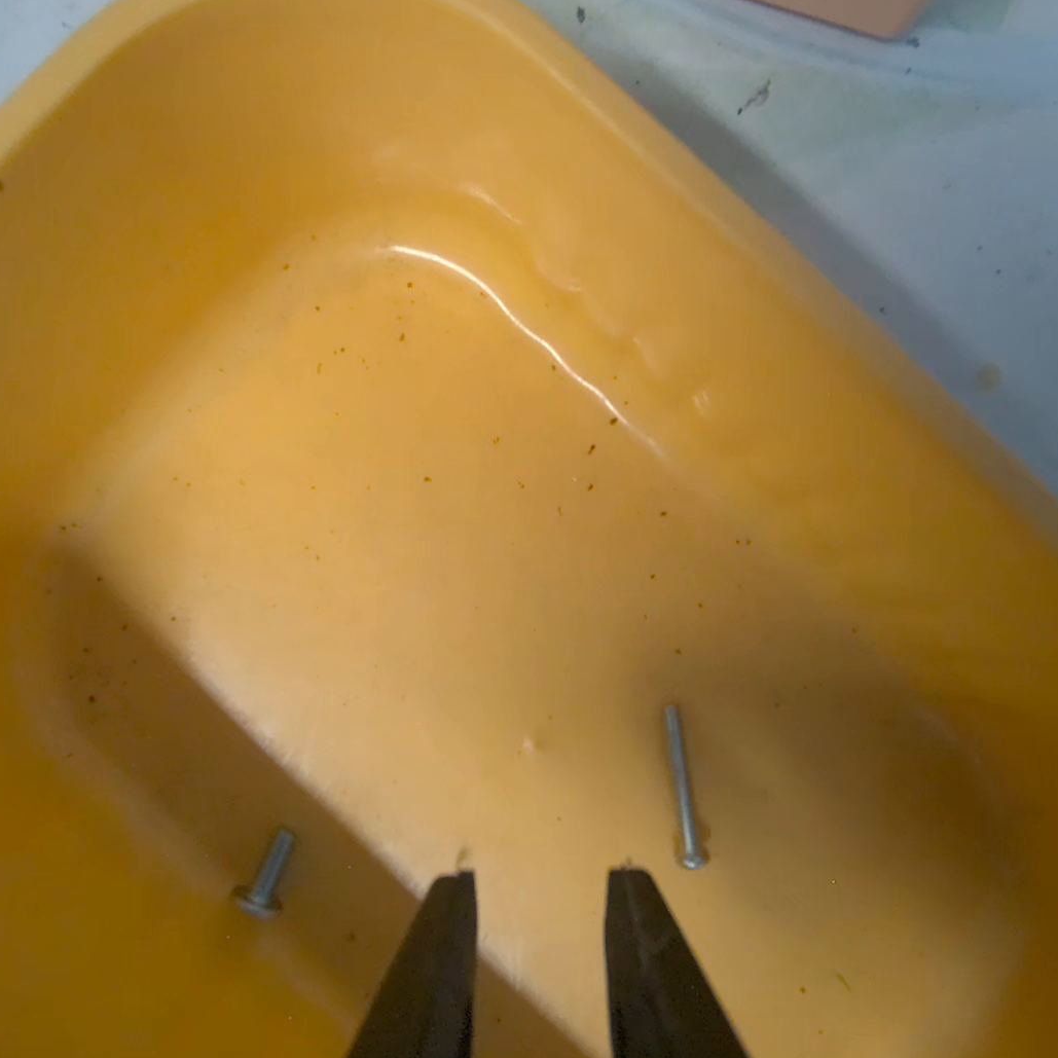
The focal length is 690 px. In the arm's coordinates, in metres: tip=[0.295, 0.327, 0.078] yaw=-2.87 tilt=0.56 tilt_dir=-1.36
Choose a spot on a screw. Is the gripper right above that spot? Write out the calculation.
Screw: at (675, 729)
Where the gripper would land: (514, 769)
Offset right in the picture: about 0.037 m
Offset up in the picture: about 0.009 m
Picture right, in the arm's axes = (cos(yaw), sin(yaw)) = (cos(-2.87), sin(-2.87)) = (-0.963, -0.268)
Picture up, in the arm's axes = (-sin(yaw), cos(yaw)) = (0.268, -0.963)
Move = offset right * picture right + offset up * picture up = 0.037 * (-0.963, -0.268) + 0.009 * (0.268, -0.963) = (-0.033, -0.019) m
New position = tip + move = (0.295, 0.327) + (-0.033, -0.019) = (0.262, 0.308) m
Distance to move = sqrt((-0.033)^2 + (-0.019)^2) = 0.038 m
Lined up (within 0.02 m)? 0.038 >= 0.02, so no
